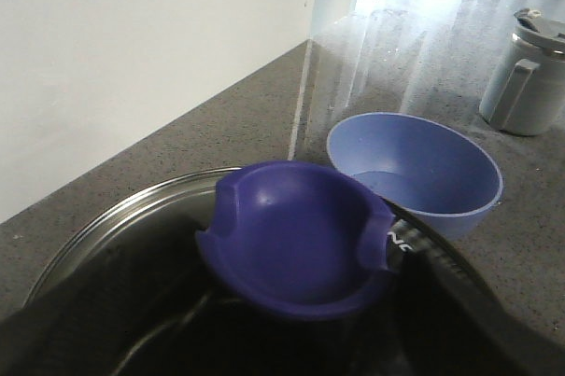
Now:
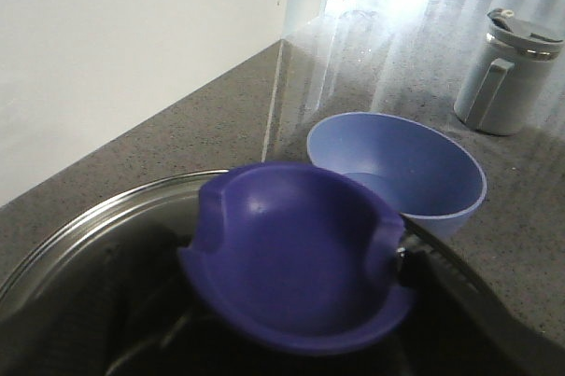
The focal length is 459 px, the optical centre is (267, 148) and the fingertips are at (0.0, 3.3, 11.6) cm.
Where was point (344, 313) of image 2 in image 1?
[333, 288]
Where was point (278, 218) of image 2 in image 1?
[284, 210]
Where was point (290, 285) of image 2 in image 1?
[291, 266]
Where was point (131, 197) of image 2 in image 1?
[160, 190]
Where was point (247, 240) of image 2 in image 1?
[256, 228]
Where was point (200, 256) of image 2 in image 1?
[215, 239]
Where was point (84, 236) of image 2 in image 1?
[117, 224]
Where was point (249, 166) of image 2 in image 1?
[260, 164]
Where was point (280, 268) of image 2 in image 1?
[283, 252]
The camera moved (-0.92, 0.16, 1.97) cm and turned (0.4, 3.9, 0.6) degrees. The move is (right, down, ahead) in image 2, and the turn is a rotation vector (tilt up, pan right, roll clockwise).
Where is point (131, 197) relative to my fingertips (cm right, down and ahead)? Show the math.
Same point in image 1: (160, 190)
Lens distortion: small
With the camera's turn undone = (160, 190) rotated by (-0.4, -3.9, -0.6) degrees = (127, 195)
Shift in x = 127 − 131 = -4 px, too small to triangulate
Estimated depth ≈ 18.2 cm
Right of the camera = (x − centre x) × depth ÷ focal length = (131 − 267) × 18.2 ÷ 459 = -5.4 cm
Down from the camera = (y − centre y) × depth ÷ focal length = (197 − 148) × 18.2 ÷ 459 = 1.9 cm
Offset = (right, down, depth) − fingertips = (-5.4, 1.9, 18.2) − (0.0, 3.3, 11.6) = (-5.4, -1.4, 6.6) cm
Would closing now pinch that exact spot? no
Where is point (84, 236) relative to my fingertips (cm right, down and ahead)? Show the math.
Same point in image 1: (117, 224)
Lens distortion: small
With the camera's turn undone = (117, 224) rotated by (-0.4, -3.9, -0.6) degrees = (82, 231)
Shift in y = 231 − 236 = -5 px, too small to triangulate
Estimated depth ≈ 16.5 cm
Right of the camera = (x − centre x) × depth ÷ focal length = (84 − 267) × 16.5 ÷ 459 = -6.6 cm
Down from the camera = (y − centre y) × depth ÷ focal length = (236 − 148) × 16.5 ÷ 459 = 3.2 cm
Offset = (right, down, depth) − fingertips = (-6.6, 3.2, 16.5) − (0.0, 3.3, 11.6) = (-6.6, -0.1, 4.9) cm
Would closing now pinch that exact spot? no
